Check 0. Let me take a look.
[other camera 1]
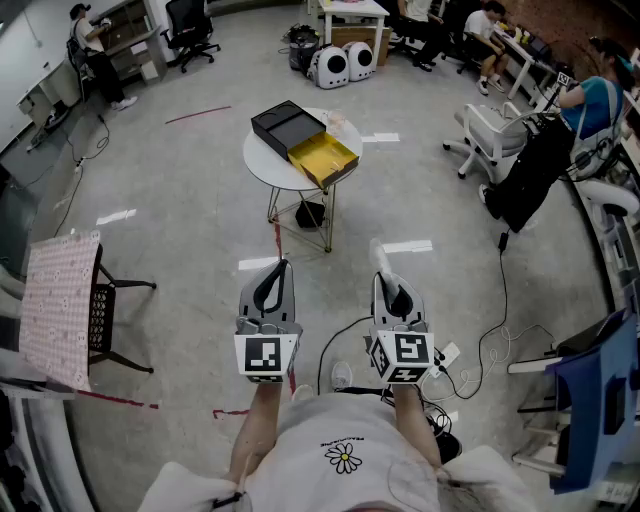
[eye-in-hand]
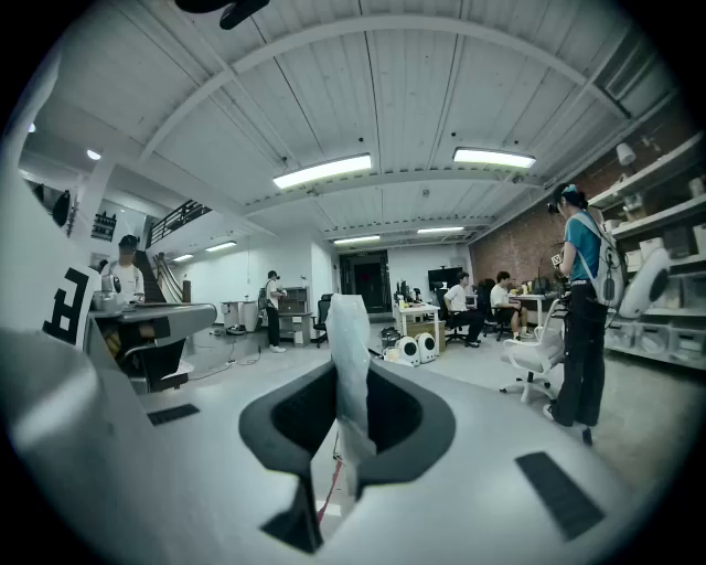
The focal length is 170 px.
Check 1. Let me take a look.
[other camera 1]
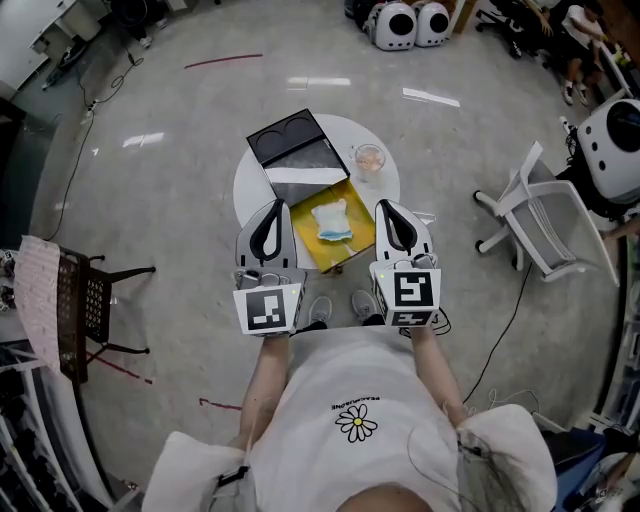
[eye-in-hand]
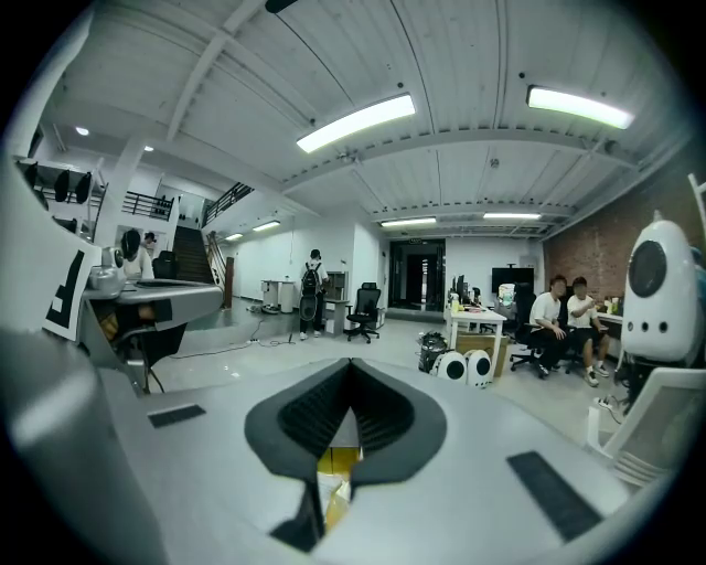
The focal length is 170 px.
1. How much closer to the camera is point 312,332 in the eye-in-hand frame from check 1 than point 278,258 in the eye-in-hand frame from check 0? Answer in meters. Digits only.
0.64
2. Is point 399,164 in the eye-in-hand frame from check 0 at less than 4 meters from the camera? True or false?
true
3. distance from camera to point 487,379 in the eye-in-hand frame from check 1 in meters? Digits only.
1.29
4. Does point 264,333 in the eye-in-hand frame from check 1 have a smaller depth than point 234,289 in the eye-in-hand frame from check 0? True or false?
true
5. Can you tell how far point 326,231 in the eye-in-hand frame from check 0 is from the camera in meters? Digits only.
4.52
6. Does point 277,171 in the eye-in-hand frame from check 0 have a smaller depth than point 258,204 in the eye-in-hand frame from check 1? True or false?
true
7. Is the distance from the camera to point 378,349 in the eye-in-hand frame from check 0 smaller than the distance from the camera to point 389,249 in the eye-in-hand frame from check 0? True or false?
true
